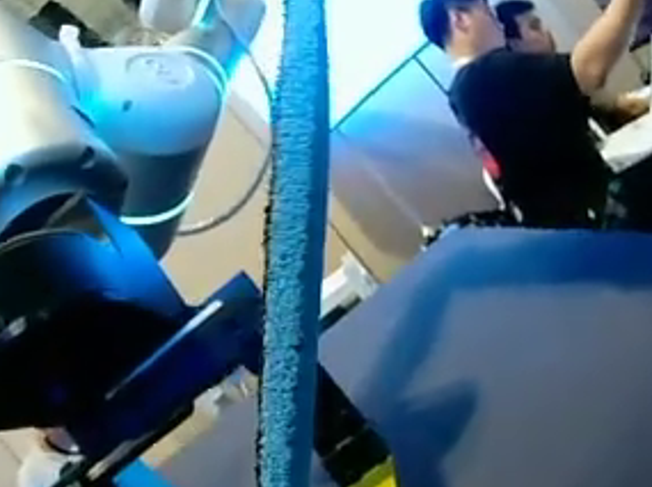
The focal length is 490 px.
pixel 1,330 distance from lens (mm) = 98
closer to viewer pixel 529,129 vs pixel 502,366 = pixel 502,366
farther one between pixel 362,200 and pixel 293,360 = pixel 362,200
point-to-point distance pixel 490,298–pixel 529,129 (mm) = 785
